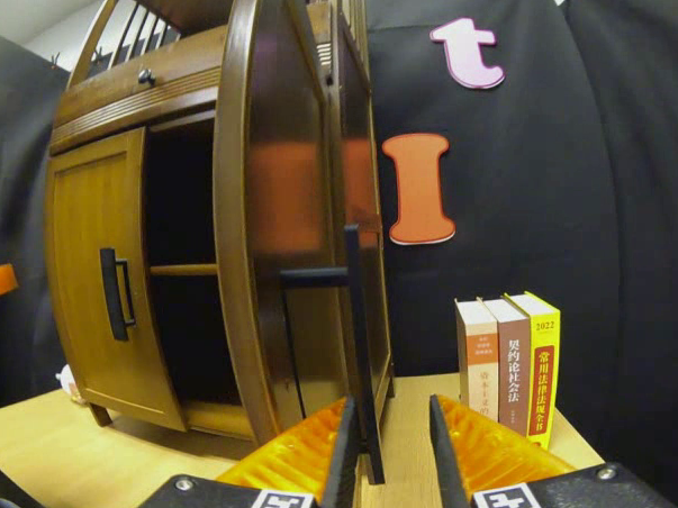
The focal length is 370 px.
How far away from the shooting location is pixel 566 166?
2.669 feet

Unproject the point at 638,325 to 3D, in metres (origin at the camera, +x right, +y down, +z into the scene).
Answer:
(0.793, 0.242, 0.705)

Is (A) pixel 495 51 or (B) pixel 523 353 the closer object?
(B) pixel 523 353

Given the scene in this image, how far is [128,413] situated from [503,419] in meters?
0.64

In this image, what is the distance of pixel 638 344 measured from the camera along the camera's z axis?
698 millimetres

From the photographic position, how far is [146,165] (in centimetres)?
48.4

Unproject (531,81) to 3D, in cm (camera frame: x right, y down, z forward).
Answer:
(54.9, -57.1, 82.4)

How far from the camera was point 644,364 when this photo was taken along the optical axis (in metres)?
0.66

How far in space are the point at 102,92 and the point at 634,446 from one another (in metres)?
1.61

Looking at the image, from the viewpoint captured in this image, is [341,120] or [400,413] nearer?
[341,120]

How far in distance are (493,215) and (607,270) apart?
0.39 m

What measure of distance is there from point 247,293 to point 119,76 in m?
0.64

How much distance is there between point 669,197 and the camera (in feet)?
1.93

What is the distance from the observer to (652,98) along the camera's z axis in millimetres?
572

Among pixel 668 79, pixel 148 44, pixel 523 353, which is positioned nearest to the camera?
pixel 523 353

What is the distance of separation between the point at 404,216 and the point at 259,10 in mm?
835

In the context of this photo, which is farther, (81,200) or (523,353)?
(81,200)

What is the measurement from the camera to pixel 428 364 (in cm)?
93.3

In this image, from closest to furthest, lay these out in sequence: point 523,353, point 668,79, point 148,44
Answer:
1. point 523,353
2. point 668,79
3. point 148,44

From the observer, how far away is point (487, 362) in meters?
0.42

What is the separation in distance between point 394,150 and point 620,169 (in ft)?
2.15

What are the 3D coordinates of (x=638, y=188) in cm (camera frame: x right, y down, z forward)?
(78.3, -18.6, 69.1)

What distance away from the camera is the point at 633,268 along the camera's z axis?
2.393 ft
